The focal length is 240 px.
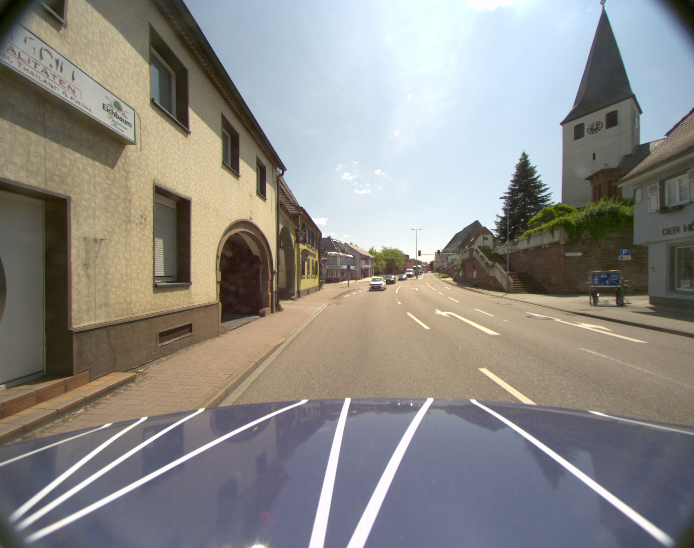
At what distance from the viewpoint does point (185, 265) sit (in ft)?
15.9

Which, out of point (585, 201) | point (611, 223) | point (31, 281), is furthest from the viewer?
point (585, 201)

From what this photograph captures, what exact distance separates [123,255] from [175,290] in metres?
1.44

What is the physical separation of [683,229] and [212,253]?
1640cm

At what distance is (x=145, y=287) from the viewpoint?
392 cm

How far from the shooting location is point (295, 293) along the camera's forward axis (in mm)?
15355

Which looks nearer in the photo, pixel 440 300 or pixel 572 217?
pixel 440 300

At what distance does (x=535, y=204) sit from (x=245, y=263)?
132 ft

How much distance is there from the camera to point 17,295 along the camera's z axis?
104 inches

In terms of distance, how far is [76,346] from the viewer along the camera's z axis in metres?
2.88

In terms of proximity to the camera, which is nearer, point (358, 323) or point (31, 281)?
point (31, 281)

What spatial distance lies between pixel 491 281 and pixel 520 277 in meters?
3.23

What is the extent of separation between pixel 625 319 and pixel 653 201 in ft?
19.1

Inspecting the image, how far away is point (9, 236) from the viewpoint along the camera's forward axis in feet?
8.40

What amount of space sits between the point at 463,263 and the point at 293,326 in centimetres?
3917

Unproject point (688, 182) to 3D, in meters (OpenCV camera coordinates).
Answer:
(12.56, -3.47, 9.00)

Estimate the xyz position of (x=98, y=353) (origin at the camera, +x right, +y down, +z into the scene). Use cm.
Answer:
(-321, 98, 313)

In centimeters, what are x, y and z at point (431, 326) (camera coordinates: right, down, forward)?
(268, 158, 785)

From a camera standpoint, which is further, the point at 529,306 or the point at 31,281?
the point at 529,306

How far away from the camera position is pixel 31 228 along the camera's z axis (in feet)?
8.87

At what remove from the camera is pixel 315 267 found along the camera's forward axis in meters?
22.5

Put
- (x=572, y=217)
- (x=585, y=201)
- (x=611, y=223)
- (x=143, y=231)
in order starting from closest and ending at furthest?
(x=143, y=231), (x=611, y=223), (x=572, y=217), (x=585, y=201)

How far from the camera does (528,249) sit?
2293 cm
